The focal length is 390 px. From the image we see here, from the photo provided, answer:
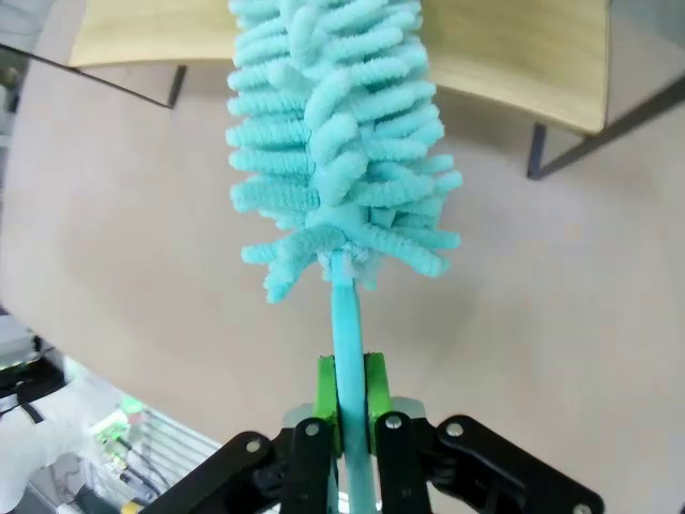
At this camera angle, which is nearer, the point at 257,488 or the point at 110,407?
the point at 257,488

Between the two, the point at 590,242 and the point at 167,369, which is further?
the point at 167,369

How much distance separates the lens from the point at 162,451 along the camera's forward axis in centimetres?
56.9

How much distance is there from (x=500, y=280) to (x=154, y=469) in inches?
25.03

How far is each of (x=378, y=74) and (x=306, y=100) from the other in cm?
2.4

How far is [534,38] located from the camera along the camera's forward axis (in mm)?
153

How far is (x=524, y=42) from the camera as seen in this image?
6.10 inches

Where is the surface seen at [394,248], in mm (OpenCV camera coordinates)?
(18, -6, 117)

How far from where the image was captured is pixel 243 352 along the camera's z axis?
0.390 m

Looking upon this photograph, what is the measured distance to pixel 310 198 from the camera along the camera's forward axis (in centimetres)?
11.9

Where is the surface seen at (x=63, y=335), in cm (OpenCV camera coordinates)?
(-38.5, 9.5, 45.5)

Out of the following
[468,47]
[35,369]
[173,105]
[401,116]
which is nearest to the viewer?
[401,116]

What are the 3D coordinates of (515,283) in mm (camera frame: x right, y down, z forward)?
(159, 13, 321)

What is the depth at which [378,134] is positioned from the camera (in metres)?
0.114

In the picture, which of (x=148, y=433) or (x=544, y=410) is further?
(x=148, y=433)

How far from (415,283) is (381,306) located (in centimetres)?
4.1

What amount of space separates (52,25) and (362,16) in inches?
26.25

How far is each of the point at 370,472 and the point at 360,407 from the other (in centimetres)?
2.3

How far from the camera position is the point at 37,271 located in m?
0.463

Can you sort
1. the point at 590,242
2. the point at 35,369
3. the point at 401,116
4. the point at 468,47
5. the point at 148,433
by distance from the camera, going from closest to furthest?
the point at 401,116, the point at 468,47, the point at 590,242, the point at 148,433, the point at 35,369

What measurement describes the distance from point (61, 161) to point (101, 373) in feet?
0.964

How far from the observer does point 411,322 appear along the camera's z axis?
36.2 centimetres

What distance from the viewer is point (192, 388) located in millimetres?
408
